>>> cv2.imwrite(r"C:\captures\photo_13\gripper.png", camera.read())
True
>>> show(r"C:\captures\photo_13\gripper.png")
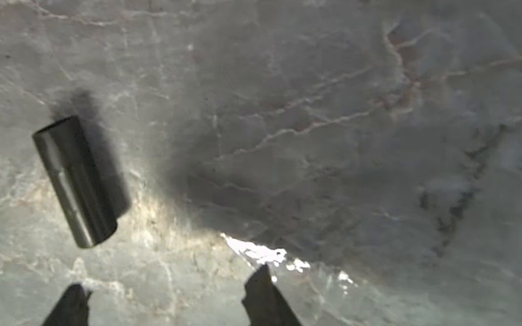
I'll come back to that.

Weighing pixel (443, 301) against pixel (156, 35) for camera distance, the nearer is pixel (156, 35).
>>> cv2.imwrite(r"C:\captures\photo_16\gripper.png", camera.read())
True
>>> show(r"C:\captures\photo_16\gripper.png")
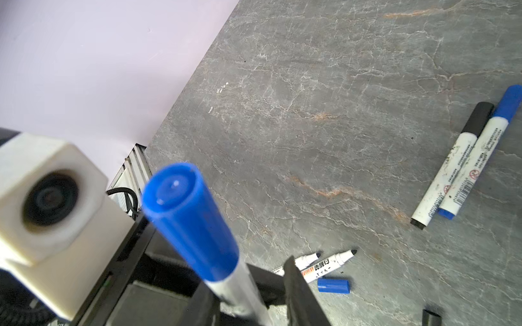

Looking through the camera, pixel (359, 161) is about 28.6 cm away.
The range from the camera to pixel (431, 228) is 23.1 cm.
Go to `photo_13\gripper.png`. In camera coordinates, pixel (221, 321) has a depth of 13.7 cm.
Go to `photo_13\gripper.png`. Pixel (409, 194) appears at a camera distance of 12.1 cm.
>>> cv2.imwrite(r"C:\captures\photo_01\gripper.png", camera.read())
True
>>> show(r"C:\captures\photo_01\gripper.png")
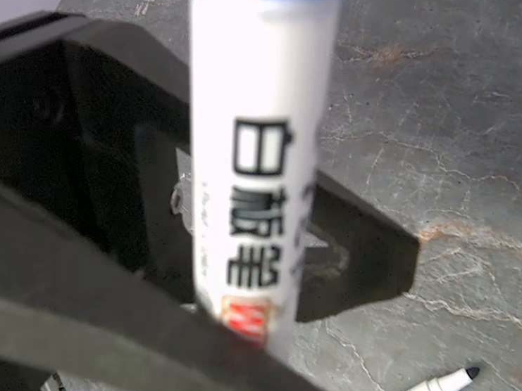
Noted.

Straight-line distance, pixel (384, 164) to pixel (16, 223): 25.0 cm.
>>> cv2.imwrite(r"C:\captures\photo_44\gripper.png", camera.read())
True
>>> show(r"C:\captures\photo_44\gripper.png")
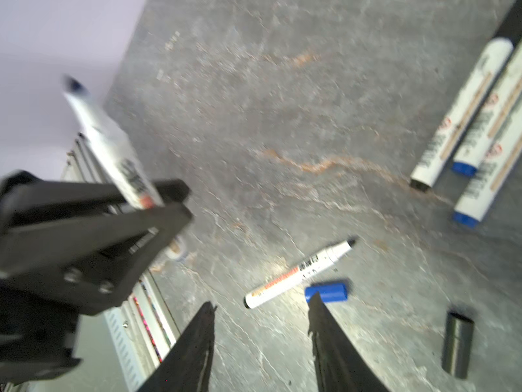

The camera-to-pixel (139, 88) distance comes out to 41.4 cm.
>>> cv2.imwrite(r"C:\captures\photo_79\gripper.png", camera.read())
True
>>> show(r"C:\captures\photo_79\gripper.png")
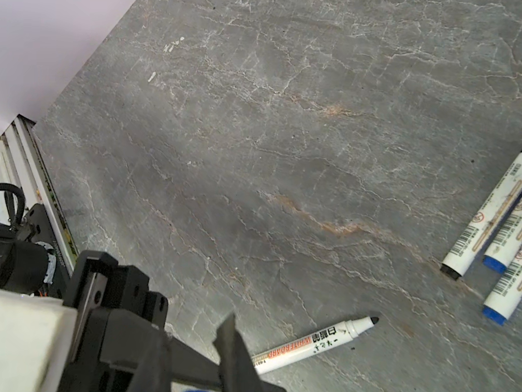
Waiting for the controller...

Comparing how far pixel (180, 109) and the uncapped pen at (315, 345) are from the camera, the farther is pixel (180, 109).
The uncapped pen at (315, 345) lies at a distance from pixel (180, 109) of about 29.6 cm.
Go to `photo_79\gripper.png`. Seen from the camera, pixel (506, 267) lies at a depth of 28.7 cm.
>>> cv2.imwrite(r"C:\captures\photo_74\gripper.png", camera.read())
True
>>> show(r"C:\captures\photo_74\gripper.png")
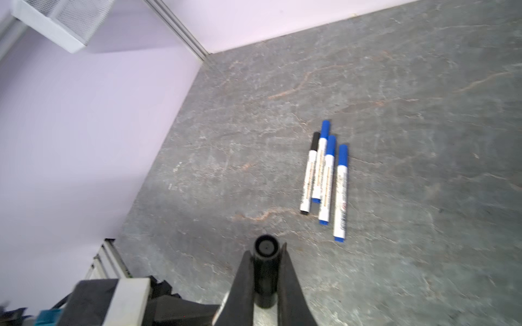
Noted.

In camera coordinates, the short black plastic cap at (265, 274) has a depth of 8.5 cm.
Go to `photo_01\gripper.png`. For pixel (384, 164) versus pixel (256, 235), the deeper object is pixel (384, 164).
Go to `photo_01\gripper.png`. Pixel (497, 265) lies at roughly 23.8 cm from the camera.
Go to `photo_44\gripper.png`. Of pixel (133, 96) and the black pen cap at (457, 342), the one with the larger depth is pixel (133, 96).
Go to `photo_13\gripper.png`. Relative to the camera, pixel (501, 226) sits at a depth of 12.3 cm.
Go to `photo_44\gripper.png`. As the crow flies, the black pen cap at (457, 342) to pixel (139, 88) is 52.9 cm.
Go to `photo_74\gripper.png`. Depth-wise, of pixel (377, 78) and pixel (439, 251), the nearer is pixel (439, 251).
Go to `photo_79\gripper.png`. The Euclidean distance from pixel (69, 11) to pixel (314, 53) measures 43.6 cm.
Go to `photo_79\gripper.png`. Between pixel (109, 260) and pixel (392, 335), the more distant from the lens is pixel (392, 335).
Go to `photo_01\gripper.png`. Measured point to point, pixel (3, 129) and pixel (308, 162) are 6.7 cm apart.
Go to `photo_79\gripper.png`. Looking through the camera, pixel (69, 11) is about 52.5 cm away.
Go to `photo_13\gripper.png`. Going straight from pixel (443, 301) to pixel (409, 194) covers 2.9 cm.
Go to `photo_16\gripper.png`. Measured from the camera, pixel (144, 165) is 60.0 cm away.
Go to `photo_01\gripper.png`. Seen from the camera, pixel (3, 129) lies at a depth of 8.9 cm.
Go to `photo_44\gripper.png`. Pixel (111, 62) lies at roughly 48.5 cm from the camera.
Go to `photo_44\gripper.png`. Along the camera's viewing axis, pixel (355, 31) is 20.3 cm out.
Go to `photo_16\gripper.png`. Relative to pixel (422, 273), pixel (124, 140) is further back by 41.0 cm.
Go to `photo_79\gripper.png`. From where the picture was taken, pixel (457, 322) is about 29.7 cm away.
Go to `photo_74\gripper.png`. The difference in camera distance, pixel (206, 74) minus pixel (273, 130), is 27.0 cm.
